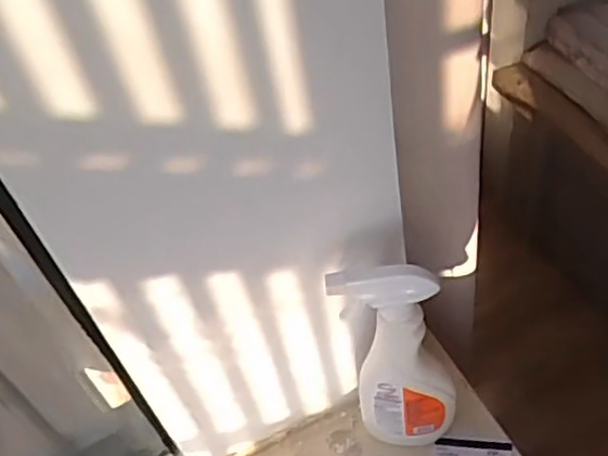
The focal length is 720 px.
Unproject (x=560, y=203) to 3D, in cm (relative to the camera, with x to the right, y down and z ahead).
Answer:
(50.4, -5.0, 137.1)

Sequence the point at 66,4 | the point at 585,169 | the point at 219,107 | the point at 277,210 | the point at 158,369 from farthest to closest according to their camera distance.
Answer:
the point at 585,169 → the point at 158,369 → the point at 277,210 → the point at 219,107 → the point at 66,4

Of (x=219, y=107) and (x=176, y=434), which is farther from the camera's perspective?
(x=176, y=434)

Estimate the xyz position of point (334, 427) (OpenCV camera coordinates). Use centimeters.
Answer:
(3.4, 22.2, 78.6)

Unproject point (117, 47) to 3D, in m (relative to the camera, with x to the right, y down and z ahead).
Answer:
(-0.102, -0.100, 0.451)

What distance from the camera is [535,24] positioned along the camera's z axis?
1369 mm

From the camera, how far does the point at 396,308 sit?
0.598 meters

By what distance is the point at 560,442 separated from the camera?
1.369m

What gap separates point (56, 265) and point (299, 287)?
0.202m

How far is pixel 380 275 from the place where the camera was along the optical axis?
0.583m

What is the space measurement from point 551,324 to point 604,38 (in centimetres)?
56.8

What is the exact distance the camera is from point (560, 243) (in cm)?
142.9

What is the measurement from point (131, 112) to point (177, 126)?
31mm

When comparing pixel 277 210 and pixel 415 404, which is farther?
pixel 415 404

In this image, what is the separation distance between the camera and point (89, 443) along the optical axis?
0.816 m

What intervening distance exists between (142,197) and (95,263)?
0.060 metres

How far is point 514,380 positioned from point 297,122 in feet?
3.405

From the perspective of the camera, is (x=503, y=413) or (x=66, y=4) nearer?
(x=66, y=4)

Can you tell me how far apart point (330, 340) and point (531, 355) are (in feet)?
2.703

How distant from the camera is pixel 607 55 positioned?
4.200 ft

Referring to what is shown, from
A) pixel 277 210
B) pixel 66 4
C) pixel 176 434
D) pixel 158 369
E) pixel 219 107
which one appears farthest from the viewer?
pixel 176 434

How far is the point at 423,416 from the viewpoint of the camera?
0.708 meters

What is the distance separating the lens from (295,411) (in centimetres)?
76.9
